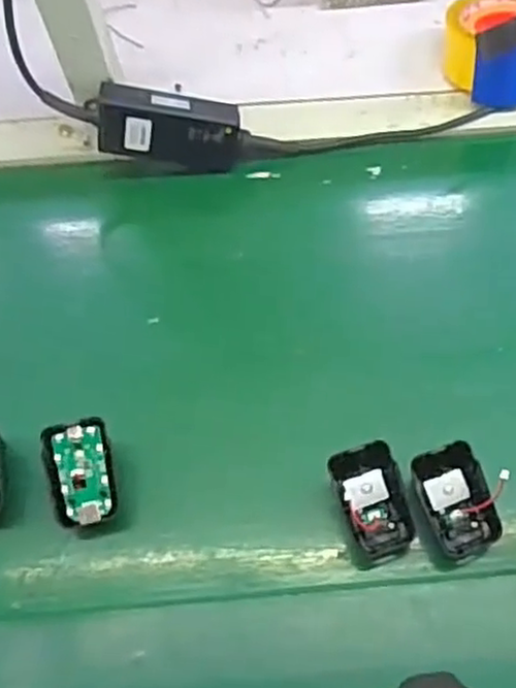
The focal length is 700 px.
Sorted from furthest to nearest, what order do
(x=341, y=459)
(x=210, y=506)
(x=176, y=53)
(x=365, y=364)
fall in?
1. (x=176, y=53)
2. (x=365, y=364)
3. (x=210, y=506)
4. (x=341, y=459)

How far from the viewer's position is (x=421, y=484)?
44.4 cm

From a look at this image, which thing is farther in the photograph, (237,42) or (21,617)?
(237,42)

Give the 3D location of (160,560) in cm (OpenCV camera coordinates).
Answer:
(-6.3, 14.5, 46.5)

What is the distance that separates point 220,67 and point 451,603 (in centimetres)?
54.7

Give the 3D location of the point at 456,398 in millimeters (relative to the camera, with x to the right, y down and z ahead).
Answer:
(162, 46, 551)

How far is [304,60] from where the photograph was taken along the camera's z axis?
71.9 cm

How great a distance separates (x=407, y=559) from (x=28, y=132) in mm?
513

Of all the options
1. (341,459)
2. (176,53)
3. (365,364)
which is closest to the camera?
(341,459)

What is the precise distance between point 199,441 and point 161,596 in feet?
0.391

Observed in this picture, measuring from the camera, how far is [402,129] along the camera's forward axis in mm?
643

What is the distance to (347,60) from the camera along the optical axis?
0.712 meters

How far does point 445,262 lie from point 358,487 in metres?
0.229

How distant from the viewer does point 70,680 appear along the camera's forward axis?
1.444ft

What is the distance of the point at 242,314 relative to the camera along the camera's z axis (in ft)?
1.914

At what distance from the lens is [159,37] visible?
2.442 ft

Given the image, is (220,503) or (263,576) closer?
(263,576)

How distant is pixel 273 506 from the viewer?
506mm

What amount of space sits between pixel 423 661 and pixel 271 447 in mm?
192

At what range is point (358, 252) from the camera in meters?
0.595

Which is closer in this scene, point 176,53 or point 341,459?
point 341,459

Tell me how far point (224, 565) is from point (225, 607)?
26mm

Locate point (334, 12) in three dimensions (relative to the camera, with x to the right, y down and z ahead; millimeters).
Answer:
(85, -344, 755)
